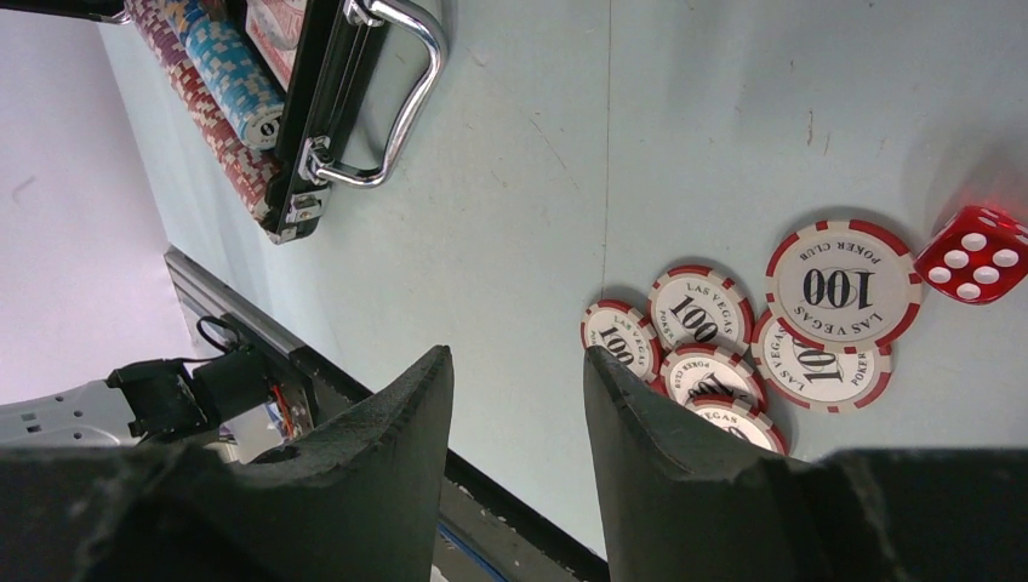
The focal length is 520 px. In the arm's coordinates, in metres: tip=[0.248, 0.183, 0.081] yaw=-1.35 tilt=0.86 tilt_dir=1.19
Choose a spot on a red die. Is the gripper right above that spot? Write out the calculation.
Red die: pixel (972, 266)
Spot straight below the gripper: (653, 276)
Error right in the picture ~ 0.088 m
Error up in the picture ~ 0.033 m
Picture right, in the arm's axes = (cos(yaw), sin(yaw)) = (cos(-1.35), sin(-1.35)) = (0.219, -0.976)
Picture up, in the arm's axes = (-sin(yaw), cos(yaw)) = (0.976, 0.219)
Move = error right * picture right + error up * picture up = 0.088 * (0.219, -0.976) + 0.033 * (0.976, 0.219) = (0.051, -0.079) m
Target = tip + move = (0.248, 0.183) + (0.051, -0.079) = (0.299, 0.104) m
Length of the move = sqrt(0.051**2 + (-0.079)**2) = 0.094 m
Lined up (within 0.02 m)? 0.094 >= 0.02, so no
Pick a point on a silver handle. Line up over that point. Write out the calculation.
Silver handle: pixel (354, 176)
Spot straight below the gripper: (653, 276)
Error right in the picture ~ -0.174 m
Error up in the picture ~ 0.015 m
Picture right, in the arm's axes = (cos(yaw), sin(yaw)) = (cos(-1.35), sin(-1.35)) = (0.219, -0.976)
Picture up, in the arm's axes = (-sin(yaw), cos(yaw)) = (0.976, 0.219)
Move = error right * picture right + error up * picture up = -0.174 * (0.219, -0.976) + 0.015 * (0.976, 0.219) = (-0.023, 0.173) m
Target = tip + move = (0.248, 0.183) + (-0.023, 0.173) = (0.225, 0.356) m
Length of the move = sqrt((-0.023)**2 + 0.173**2) = 0.175 m
Lined up before the move (within 0.02 m)? 0.175 >= 0.02, so no
